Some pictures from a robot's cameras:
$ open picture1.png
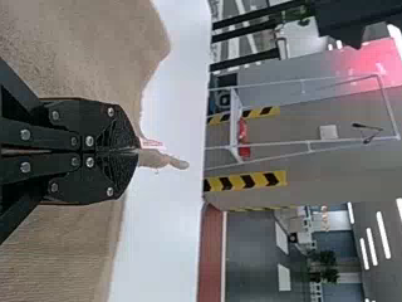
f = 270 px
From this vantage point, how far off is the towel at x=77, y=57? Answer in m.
roughly 0.27 meters
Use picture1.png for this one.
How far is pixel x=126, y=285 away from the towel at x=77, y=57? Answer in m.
roughly 0.24 meters
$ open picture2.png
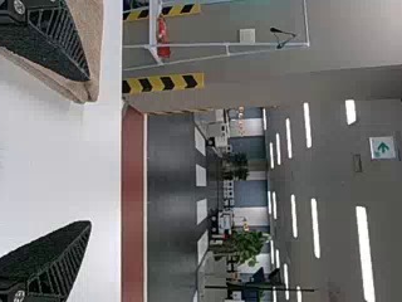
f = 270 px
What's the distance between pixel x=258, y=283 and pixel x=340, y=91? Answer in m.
roughly 4.85 meters
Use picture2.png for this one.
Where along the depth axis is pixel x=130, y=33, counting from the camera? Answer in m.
roughly 2.31 meters
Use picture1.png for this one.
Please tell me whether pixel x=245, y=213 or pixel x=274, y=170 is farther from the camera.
pixel x=245, y=213
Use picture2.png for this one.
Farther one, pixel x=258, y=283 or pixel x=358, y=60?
pixel x=258, y=283
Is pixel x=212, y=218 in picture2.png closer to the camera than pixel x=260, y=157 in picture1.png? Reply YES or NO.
NO
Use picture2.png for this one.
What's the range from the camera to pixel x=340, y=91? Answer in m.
roughly 2.46 meters
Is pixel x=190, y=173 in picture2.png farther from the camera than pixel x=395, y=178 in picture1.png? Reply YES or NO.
YES
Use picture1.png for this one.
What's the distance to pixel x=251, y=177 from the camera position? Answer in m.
roughly 2.16 meters
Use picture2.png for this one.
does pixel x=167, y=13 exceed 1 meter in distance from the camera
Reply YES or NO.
YES
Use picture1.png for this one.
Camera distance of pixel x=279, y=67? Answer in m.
roughly 2.51 meters
